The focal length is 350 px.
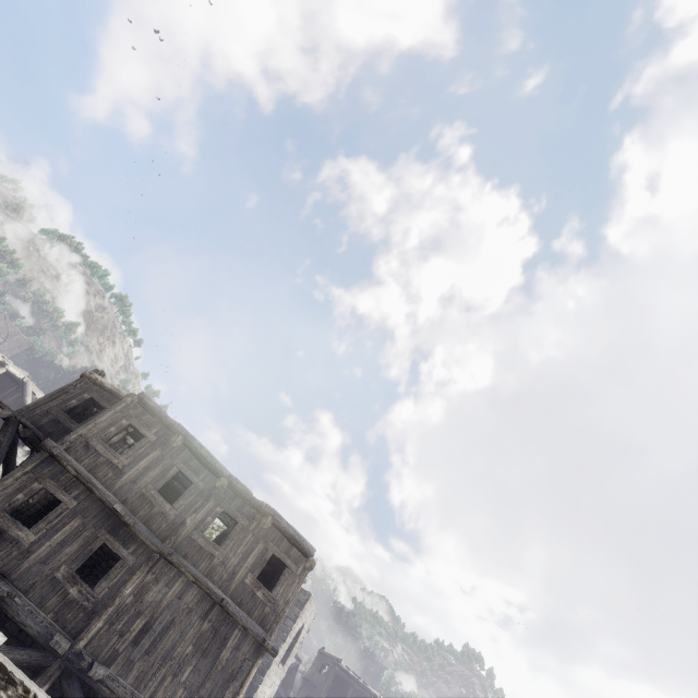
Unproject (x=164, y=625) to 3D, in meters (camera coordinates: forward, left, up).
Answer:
(10.19, 5.40, -8.07)

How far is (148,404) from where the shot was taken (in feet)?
41.5

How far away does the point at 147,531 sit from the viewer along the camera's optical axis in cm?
1094

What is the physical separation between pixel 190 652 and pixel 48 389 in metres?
93.1

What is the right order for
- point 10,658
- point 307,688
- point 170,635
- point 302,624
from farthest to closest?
point 307,688, point 302,624, point 170,635, point 10,658

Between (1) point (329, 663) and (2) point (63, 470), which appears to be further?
(1) point (329, 663)

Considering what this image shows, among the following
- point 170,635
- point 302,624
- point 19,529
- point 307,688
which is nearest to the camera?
point 19,529

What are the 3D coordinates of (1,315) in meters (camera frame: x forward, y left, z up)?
(51.09, 50.85, 4.87)

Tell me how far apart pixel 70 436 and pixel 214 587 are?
6.62 metres

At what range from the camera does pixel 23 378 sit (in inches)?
1102

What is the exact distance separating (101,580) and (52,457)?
153 inches

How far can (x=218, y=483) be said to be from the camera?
12609 millimetres

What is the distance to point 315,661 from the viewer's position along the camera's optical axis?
36562 millimetres

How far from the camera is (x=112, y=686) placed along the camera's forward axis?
9117mm

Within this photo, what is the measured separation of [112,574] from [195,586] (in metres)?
2.38

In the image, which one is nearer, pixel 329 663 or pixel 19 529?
pixel 19 529

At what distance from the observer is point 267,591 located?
1180cm

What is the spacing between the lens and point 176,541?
11.3 m

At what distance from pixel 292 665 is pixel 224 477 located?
3992 cm

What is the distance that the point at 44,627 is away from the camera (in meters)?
8.99

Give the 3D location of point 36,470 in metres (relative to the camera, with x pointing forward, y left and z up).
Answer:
(10.30, 9.23, -3.59)

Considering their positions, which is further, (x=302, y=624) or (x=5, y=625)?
(x=302, y=624)

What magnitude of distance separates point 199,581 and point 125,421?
5.77 meters
